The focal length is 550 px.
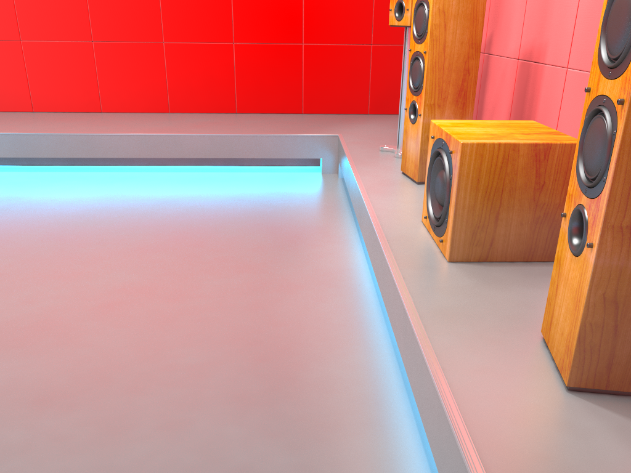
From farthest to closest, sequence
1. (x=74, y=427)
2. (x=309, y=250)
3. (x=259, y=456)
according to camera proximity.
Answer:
(x=309, y=250), (x=74, y=427), (x=259, y=456)

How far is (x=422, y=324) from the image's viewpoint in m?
1.28

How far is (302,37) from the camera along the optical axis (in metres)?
3.93

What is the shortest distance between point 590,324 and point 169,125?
123 inches

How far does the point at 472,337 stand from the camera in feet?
4.06

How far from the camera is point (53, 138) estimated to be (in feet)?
11.0

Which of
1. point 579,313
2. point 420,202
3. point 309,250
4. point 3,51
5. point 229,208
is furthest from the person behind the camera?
point 3,51

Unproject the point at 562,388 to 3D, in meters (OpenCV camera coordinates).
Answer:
(0.48, 0.30, 1.07)

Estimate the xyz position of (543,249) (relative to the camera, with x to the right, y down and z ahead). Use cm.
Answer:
(68, 4, 162)

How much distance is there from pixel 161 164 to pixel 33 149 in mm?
760

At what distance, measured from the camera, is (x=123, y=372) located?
4.97ft

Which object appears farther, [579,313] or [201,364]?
[201,364]

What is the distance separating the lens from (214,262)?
2.21 meters

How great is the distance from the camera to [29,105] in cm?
404

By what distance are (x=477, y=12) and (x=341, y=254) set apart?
1110 mm

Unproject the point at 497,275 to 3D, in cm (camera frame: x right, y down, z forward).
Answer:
(51, 11, 154)

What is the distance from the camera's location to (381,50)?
13.1 feet

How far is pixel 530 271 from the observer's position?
157 centimetres

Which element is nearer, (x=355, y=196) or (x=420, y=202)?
(x=420, y=202)

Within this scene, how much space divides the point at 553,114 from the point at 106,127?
268cm

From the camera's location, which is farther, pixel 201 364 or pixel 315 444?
pixel 201 364

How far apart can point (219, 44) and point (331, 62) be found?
0.82 metres

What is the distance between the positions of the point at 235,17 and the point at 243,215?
72.7 inches
